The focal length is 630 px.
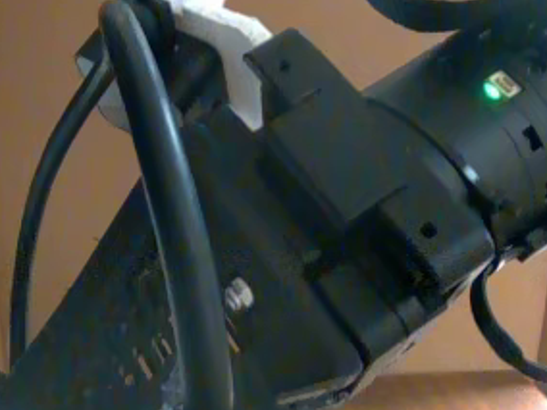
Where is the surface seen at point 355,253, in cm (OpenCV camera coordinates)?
(1.6, 0.9, 12.8)

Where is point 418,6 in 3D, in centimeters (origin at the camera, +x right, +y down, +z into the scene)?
(4.1, -5.7, 18.0)

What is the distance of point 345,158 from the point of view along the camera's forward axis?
125 millimetres

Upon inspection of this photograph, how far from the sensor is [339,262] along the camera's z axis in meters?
0.129

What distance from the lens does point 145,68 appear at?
0.301ft

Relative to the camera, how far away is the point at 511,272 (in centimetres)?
95.7

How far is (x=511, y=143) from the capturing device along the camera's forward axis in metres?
0.151

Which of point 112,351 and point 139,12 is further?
point 139,12

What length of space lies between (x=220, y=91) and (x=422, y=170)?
8.2 centimetres

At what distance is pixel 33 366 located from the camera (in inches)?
5.52

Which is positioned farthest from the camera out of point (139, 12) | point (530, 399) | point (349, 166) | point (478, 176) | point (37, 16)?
point (530, 399)

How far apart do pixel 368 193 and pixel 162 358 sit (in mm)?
56

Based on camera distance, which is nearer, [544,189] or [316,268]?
[316,268]

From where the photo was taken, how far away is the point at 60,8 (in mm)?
769

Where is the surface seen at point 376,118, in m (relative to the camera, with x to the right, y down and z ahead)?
(0.021, -0.018, 0.129)

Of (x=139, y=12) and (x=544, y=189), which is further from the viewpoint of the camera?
(x=139, y=12)

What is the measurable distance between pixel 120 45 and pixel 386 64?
2.501 ft

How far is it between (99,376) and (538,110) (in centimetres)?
11.9

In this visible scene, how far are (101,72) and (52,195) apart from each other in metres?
0.706

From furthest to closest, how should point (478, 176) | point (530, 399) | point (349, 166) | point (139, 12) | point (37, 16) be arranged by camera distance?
point (530, 399) → point (37, 16) → point (139, 12) → point (478, 176) → point (349, 166)

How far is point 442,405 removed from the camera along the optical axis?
0.921m

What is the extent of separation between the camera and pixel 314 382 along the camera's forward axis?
0.412ft

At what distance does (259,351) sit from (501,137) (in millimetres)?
75
